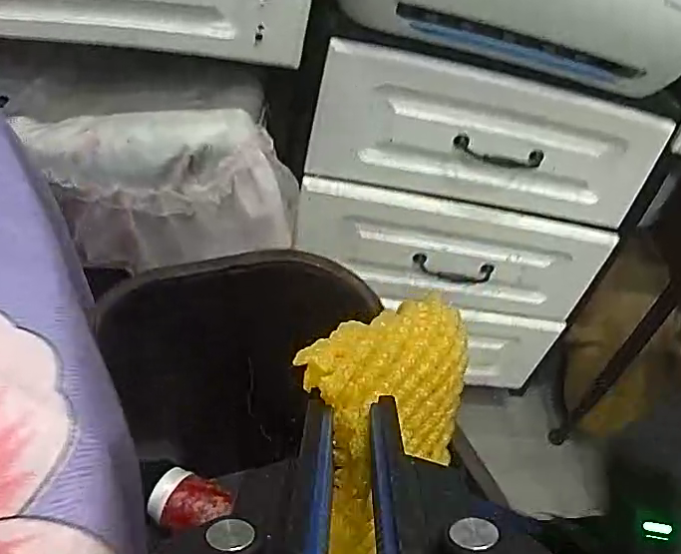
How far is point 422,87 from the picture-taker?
2.060 ft

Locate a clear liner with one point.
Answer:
(162, 181)

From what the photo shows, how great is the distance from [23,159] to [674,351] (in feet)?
3.365

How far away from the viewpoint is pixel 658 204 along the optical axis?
991 millimetres

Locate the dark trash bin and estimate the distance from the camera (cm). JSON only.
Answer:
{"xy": [192, 325], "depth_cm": 46.1}

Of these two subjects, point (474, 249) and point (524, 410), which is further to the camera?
point (524, 410)

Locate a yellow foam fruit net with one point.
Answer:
(387, 364)

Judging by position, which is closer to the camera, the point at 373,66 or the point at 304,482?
the point at 304,482

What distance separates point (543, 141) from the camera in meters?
0.672

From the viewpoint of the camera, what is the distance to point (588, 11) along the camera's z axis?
1.702 ft

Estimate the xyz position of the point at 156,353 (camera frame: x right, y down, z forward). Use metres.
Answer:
(-0.144, 0.060, 0.460)

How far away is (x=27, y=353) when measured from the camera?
0.160 metres

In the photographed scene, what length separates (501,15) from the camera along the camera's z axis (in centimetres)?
53.8

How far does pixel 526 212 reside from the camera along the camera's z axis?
0.745 metres

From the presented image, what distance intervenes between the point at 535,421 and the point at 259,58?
2.564ft

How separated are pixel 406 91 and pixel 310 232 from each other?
22.1cm

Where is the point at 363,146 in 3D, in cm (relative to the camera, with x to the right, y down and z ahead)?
(2.6, -14.8, 68.3)

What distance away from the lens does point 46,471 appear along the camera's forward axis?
13.7 centimetres

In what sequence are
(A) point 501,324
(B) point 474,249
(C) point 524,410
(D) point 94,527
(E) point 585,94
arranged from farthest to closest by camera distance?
(C) point 524,410, (A) point 501,324, (B) point 474,249, (E) point 585,94, (D) point 94,527

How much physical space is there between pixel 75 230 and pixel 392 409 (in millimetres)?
681
